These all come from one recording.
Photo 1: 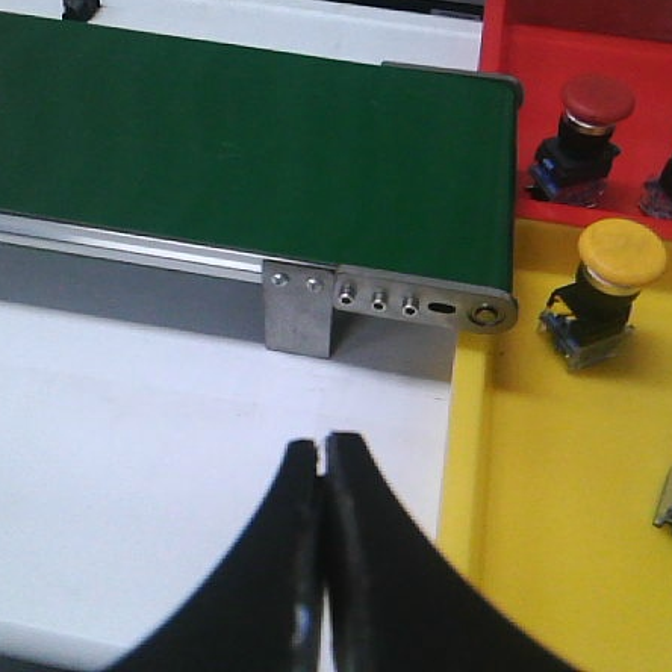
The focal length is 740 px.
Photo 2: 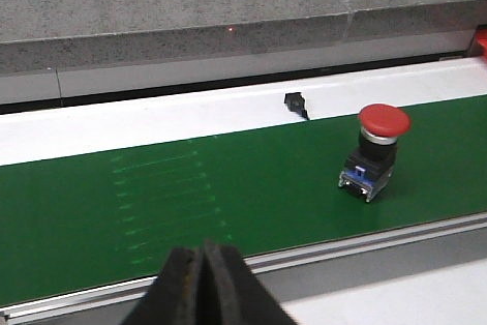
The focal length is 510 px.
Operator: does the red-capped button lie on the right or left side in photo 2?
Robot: Right.
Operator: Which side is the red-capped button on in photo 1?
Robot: Right.
